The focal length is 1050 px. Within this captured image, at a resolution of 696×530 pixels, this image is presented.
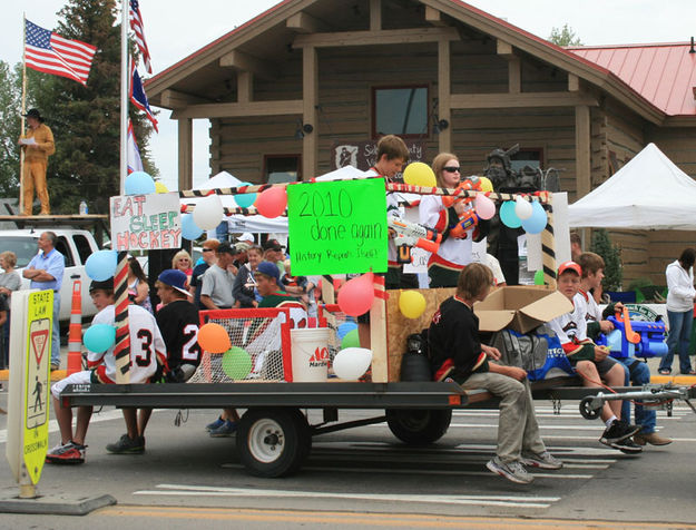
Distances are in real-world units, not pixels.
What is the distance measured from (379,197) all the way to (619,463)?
3.12m

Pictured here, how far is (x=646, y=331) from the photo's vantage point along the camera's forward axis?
941 centimetres

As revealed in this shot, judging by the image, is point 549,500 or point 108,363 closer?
point 549,500

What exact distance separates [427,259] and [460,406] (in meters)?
2.18

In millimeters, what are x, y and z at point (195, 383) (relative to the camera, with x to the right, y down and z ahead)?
(-1185, 921, 8117)

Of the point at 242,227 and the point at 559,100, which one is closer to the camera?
the point at 242,227

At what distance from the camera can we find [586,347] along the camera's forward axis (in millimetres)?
8461

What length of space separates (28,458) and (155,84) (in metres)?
15.6

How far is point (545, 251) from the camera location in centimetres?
962

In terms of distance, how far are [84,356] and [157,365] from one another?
111cm

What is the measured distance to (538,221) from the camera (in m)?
8.88

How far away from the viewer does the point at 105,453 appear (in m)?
9.49

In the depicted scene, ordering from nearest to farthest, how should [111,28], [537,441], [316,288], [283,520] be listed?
[283,520] < [537,441] < [316,288] < [111,28]

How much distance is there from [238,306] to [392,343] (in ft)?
14.7

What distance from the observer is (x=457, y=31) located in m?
20.7

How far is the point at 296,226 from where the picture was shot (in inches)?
300

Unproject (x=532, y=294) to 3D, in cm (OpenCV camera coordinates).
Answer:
(153, 24, 866)

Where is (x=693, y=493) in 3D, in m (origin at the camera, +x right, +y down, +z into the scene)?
(2.42, 1.60, 7.32)

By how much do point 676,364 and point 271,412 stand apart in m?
9.73

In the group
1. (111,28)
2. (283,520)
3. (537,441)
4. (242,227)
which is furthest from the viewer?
(111,28)

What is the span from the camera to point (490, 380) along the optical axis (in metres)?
7.51

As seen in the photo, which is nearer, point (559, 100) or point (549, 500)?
point (549, 500)

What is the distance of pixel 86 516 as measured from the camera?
22.6 ft
